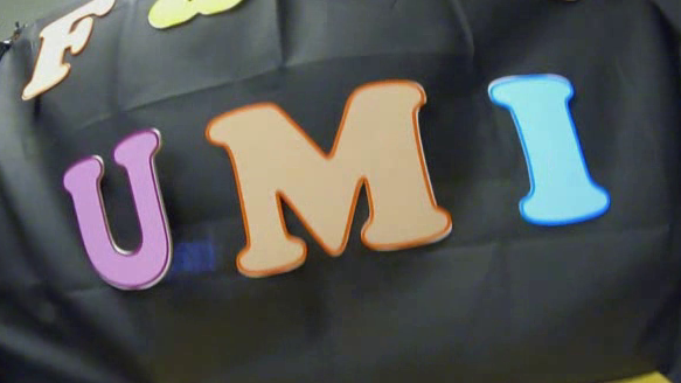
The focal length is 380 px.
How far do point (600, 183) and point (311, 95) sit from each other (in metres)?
0.483

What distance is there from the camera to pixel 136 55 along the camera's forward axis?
593 mm

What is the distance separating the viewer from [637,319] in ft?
1.511

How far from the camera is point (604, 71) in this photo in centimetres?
53.4

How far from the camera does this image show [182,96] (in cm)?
58.0

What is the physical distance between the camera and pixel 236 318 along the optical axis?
1.834 feet

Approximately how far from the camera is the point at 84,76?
1.917 feet

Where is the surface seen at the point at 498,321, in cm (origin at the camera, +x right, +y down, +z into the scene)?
(25.0, 21.9, 51.3)

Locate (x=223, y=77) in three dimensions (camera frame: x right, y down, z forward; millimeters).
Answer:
(-189, -224, 581)

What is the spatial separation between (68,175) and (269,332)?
1.617 ft

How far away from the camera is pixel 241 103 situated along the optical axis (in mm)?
574

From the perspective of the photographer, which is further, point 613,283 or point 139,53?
point 139,53

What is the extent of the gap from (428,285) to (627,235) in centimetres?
35.8

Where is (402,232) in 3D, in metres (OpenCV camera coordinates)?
(0.093, 0.069, 0.551)

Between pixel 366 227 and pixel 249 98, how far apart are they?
0.970 ft

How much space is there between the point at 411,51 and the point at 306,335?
0.546 metres

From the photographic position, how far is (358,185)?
1.830ft

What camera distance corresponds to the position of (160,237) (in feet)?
1.836

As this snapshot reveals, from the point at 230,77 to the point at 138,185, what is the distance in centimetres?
24.8
